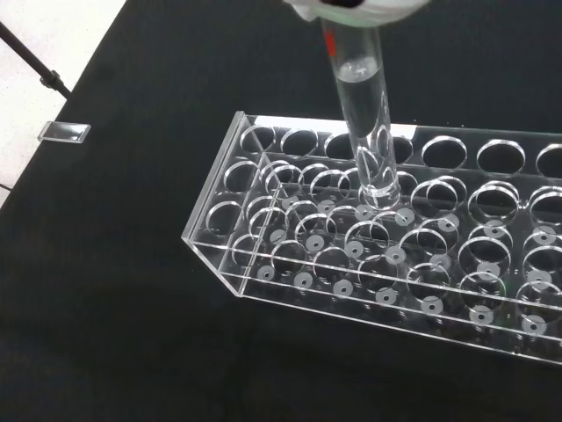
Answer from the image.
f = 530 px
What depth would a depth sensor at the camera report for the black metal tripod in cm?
107.4 cm

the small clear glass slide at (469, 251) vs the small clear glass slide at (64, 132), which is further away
The small clear glass slide at (64, 132)

